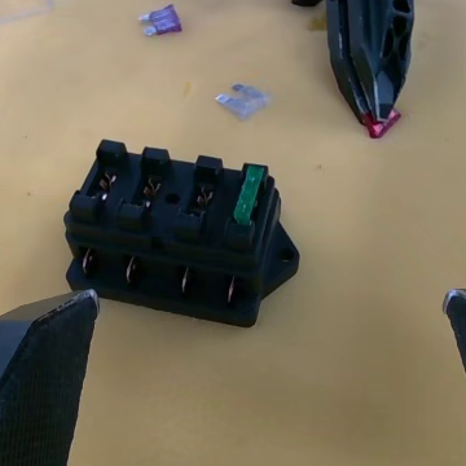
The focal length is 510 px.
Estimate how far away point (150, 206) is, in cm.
15.6
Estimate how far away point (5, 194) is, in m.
0.200
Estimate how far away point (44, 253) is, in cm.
18.6
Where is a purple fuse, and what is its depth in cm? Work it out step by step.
Pixel: (159, 20)
Edge pixels: (142, 26), (179, 17)
Apparent span = √((179 − 142)² + (26 − 17)²) = 38 px
Physical span ≈ 2.0 cm
Depth = focal length × physical span ÷ apparent span = 510 × 2.0 ÷ 38 = 26.8 cm
